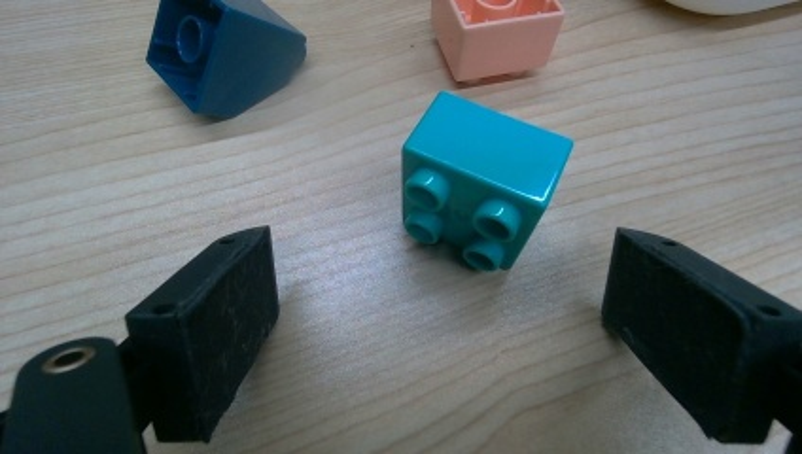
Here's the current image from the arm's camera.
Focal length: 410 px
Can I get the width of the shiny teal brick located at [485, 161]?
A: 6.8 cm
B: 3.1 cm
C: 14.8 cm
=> B
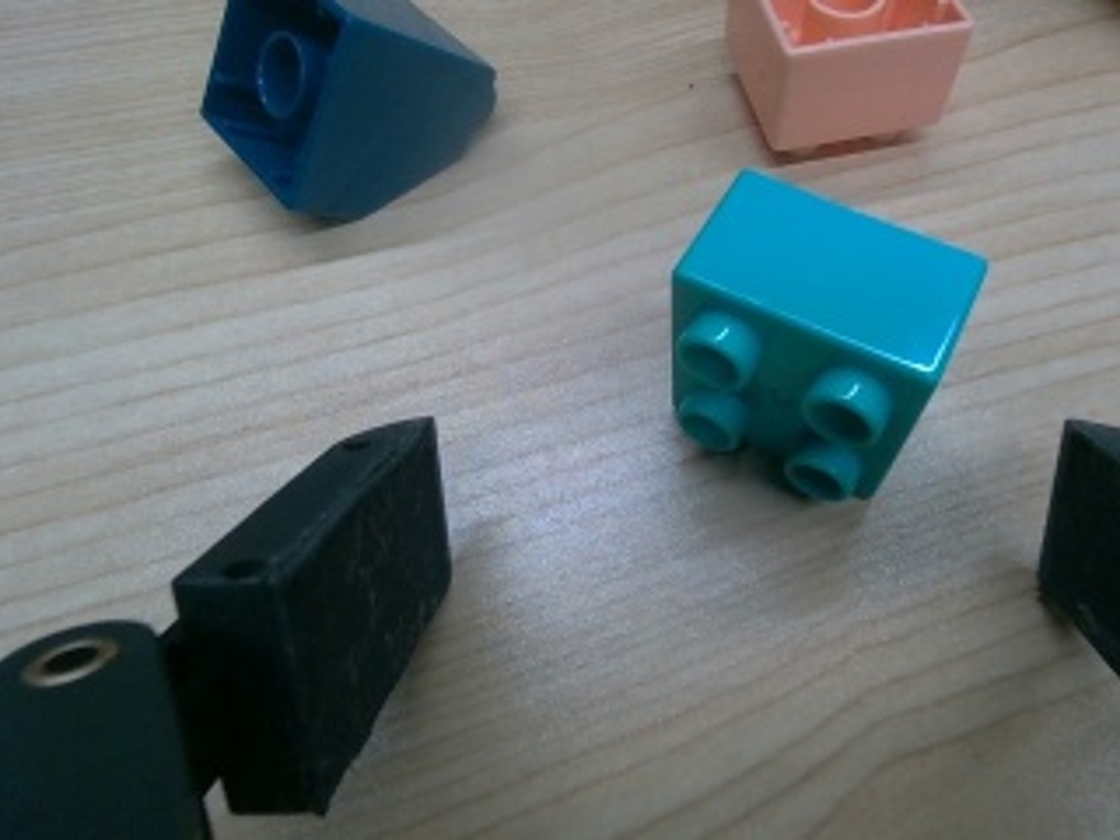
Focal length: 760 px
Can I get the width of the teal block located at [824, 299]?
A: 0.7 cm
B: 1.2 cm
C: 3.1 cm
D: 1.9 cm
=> C
